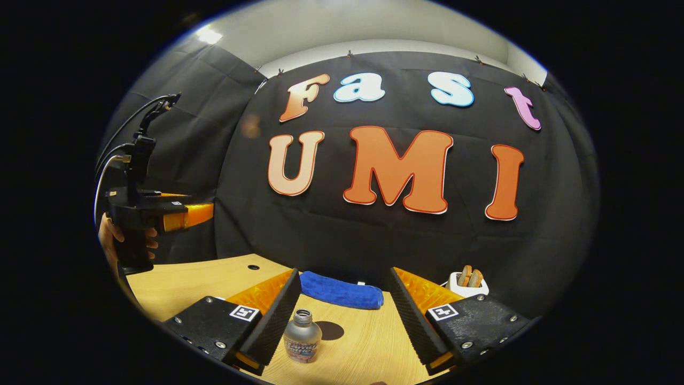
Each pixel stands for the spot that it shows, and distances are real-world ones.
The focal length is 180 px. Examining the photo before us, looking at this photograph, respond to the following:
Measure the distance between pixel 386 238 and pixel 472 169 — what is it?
33.5 cm

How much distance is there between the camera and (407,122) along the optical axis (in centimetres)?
45.6

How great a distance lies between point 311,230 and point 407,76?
750 mm

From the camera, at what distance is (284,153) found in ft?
2.012

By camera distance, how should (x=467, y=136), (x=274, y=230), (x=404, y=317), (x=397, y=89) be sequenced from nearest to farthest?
(x=404, y=317) → (x=467, y=136) → (x=397, y=89) → (x=274, y=230)

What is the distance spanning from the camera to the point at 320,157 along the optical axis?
55.6 cm

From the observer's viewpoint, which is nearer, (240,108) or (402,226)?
(402,226)

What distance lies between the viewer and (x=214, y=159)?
653 mm

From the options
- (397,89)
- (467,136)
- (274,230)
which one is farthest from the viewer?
(274,230)

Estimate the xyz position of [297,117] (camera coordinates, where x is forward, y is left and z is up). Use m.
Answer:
(0.619, 0.192, 0.373)

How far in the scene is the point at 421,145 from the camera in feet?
1.426

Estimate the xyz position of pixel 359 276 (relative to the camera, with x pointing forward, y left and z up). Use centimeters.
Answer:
(49.9, -5.0, -29.0)

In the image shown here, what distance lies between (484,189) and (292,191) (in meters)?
0.614

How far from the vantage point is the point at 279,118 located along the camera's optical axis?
656mm

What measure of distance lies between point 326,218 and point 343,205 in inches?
2.91

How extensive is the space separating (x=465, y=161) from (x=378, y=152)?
0.261 meters

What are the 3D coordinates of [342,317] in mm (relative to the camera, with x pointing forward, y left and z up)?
(324, 4, -335)

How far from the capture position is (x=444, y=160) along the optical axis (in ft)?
1.335

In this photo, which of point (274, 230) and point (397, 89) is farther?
point (274, 230)

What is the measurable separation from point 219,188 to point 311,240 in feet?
1.865

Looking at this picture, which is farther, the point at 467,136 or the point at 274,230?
the point at 274,230

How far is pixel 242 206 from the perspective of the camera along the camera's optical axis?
2.184ft

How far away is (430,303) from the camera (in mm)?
75
